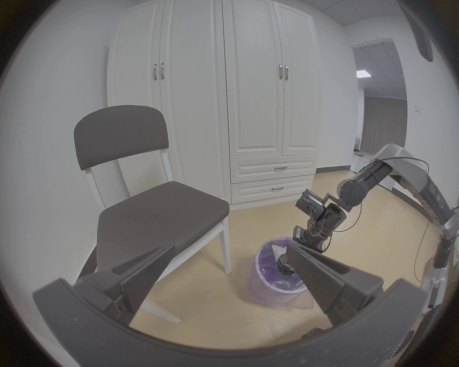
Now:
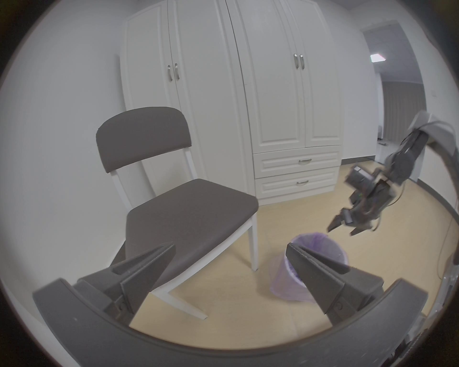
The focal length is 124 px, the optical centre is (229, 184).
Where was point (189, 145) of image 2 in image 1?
[166, 146]
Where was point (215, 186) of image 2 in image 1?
[189, 189]
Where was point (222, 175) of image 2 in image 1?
[199, 179]
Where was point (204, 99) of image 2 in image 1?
[186, 101]
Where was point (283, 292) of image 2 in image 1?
[256, 294]
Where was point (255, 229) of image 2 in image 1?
[226, 233]
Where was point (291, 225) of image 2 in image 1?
[265, 229]
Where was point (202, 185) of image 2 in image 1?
[176, 188]
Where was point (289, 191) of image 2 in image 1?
[264, 197]
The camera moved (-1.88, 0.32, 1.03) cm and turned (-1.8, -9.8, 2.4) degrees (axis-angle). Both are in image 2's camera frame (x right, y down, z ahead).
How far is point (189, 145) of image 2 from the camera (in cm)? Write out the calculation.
Match in image 1: (166, 146)
Lens distortion: too large to triangulate
Estimated depth ~ 55.5 cm
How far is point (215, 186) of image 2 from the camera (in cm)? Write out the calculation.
Match in image 1: (189, 189)
Lens distortion: small
With the camera's turn undone = (189, 189) rotated by (1.8, 9.8, -2.4) degrees = (212, 186)
Shift in x = 212 - 215 = -3 px, too small to triangulate
Estimated depth ~ 48.2 cm
